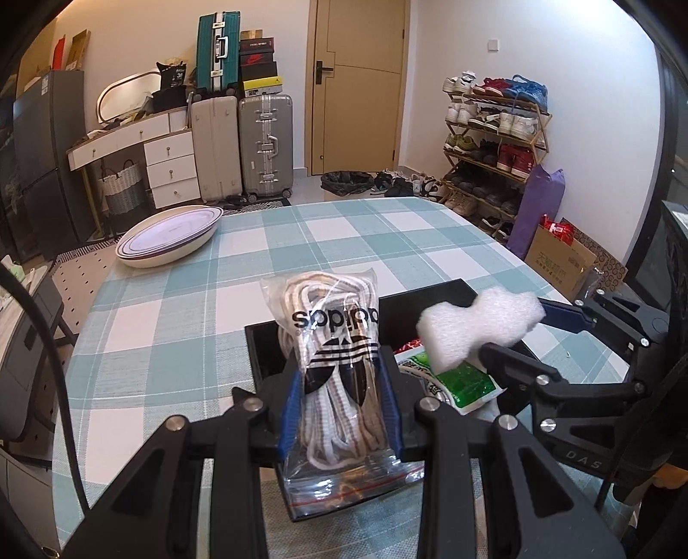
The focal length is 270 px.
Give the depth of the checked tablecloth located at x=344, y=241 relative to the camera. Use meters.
0.400
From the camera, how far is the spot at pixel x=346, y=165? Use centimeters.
227.1
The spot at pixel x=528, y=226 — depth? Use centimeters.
106.4
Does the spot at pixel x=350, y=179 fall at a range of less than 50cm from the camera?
no
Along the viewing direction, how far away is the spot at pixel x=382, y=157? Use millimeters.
2338
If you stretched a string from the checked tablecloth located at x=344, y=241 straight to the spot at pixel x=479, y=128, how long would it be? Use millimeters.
1367
